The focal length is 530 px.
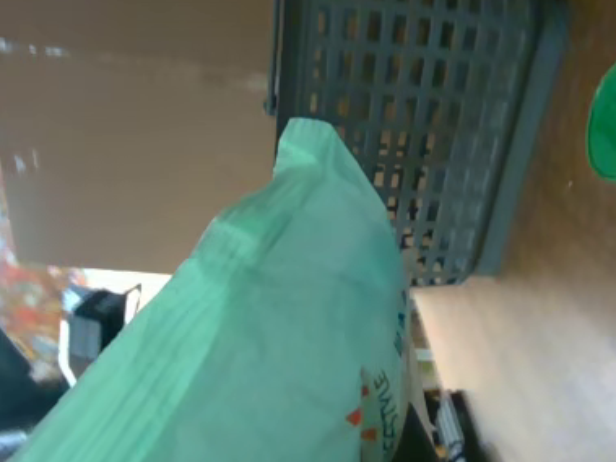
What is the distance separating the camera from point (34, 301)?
3.229 meters

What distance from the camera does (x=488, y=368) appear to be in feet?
2.064

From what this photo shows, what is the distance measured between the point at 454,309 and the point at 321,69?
44.4 cm

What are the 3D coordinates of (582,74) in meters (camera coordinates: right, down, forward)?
(0.248, -0.141, 0.460)

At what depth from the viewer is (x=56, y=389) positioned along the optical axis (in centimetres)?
43.9

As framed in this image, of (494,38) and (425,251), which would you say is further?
(425,251)

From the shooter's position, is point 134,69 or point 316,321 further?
point 134,69

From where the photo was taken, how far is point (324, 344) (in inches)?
2.99

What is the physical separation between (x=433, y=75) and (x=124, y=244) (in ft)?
2.506

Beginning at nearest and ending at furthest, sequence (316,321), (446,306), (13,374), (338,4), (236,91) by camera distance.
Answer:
(316,321) < (13,374) < (338,4) < (446,306) < (236,91)

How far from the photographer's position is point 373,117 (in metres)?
0.512

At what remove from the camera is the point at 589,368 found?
1.368ft

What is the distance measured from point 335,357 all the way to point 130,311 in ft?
1.220

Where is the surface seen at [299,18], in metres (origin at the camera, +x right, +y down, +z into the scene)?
(-0.006, -0.186, 0.465)

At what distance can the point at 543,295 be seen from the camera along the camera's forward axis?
0.502 metres

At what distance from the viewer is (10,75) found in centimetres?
93.1

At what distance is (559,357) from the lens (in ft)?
1.526

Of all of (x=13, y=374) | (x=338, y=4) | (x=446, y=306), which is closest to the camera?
(x=13, y=374)

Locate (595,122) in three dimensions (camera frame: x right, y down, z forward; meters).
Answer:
(0.163, -0.061, 0.288)

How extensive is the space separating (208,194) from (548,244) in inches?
25.66

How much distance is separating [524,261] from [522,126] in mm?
143

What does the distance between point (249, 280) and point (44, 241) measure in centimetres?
112.9

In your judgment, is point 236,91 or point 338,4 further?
point 236,91
